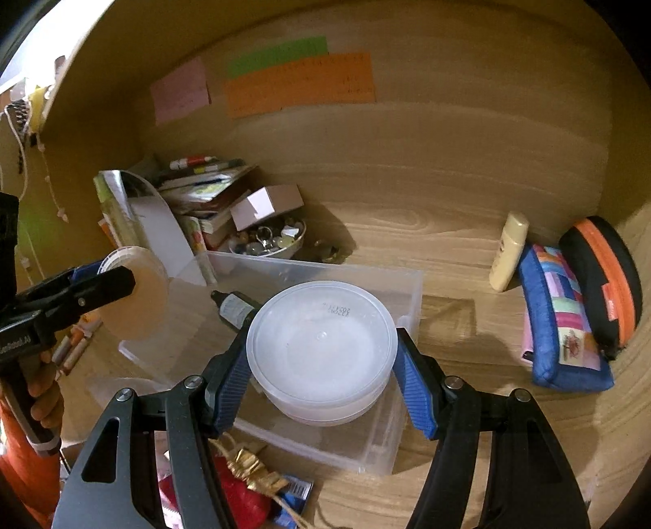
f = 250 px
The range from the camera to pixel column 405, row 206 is 29.6 cm.
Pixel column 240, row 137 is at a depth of 30.9 cm.
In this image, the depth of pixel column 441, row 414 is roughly 6.1 cm.
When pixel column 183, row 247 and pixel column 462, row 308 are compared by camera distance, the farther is pixel column 183, row 247.
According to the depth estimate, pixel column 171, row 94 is 28.3 cm from the camera.
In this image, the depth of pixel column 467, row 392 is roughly 6.5 cm.
